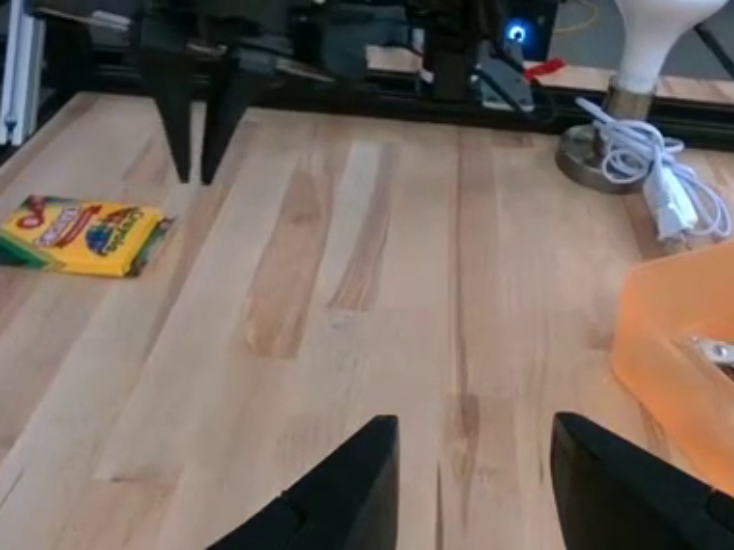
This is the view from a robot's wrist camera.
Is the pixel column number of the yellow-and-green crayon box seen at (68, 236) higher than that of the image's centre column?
no
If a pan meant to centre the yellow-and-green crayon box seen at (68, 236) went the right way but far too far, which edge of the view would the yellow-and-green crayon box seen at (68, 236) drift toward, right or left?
right
